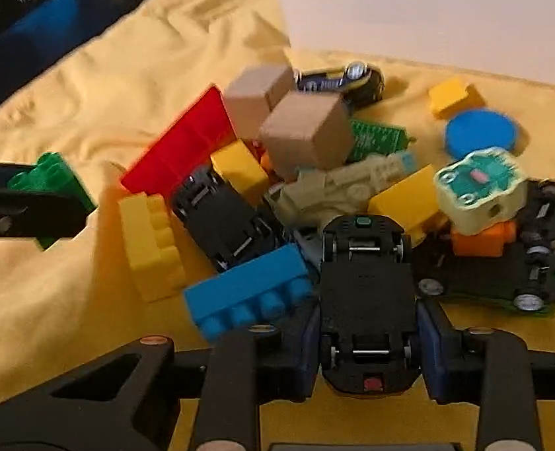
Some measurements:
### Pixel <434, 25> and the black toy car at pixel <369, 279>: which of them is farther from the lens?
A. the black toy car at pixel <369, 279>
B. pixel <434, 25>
B.

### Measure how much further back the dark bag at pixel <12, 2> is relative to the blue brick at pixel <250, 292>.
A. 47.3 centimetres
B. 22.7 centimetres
A.

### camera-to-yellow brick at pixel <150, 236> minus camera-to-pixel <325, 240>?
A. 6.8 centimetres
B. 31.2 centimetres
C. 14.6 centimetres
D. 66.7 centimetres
A.

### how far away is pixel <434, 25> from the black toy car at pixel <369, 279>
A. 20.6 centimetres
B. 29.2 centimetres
A.

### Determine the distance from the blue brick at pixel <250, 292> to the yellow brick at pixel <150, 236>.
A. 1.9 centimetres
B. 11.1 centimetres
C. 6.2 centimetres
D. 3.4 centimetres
C.

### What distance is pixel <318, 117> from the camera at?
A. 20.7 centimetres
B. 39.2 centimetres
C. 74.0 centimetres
A.

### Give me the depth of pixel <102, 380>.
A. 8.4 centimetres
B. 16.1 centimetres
A.

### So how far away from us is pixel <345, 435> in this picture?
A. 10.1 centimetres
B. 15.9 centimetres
B.

